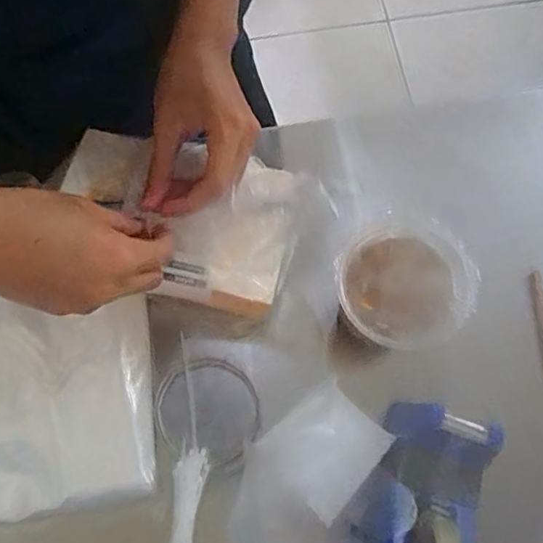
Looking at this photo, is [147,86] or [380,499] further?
[147,86]

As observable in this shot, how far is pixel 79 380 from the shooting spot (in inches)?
16.44

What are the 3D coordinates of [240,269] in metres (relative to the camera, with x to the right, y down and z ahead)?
(-0.023, -0.001, 0.404)

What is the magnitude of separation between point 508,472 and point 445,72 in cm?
135.0

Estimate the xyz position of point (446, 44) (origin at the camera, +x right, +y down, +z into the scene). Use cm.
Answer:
(49.2, -63.9, 160.3)

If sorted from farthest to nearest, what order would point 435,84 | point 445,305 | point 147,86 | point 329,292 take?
point 435,84
point 329,292
point 147,86
point 445,305

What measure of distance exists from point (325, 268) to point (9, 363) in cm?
26.2

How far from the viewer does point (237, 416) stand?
44.2 centimetres

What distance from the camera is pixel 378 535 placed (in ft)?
1.193

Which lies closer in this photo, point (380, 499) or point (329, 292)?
point (380, 499)

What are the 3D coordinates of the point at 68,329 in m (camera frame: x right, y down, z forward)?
(-0.159, 0.045, 0.429)

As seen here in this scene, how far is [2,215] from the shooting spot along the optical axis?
0.292 meters

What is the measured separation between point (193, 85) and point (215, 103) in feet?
0.089

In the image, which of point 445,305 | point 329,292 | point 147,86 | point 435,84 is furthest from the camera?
point 435,84

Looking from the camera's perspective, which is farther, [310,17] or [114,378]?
[310,17]

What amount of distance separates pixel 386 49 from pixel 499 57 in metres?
0.311

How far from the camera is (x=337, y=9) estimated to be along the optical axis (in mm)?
1620

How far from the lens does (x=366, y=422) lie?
42.4cm

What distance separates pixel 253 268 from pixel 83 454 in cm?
18.2

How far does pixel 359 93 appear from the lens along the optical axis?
1.585 meters

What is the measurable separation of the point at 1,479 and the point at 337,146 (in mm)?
379

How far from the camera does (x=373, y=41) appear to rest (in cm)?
159.2

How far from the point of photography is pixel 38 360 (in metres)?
0.420
